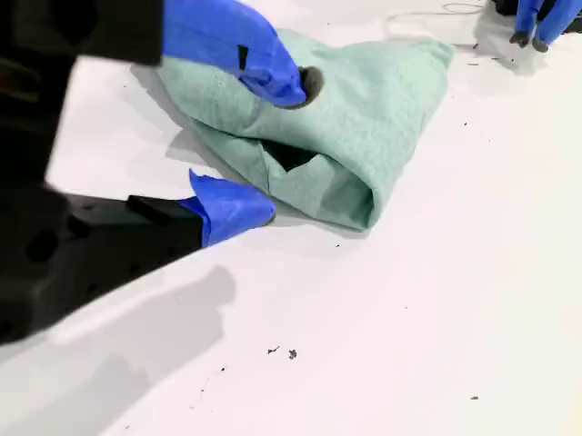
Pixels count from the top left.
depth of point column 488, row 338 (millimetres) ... 155
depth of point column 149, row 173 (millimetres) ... 186
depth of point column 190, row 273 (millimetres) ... 152
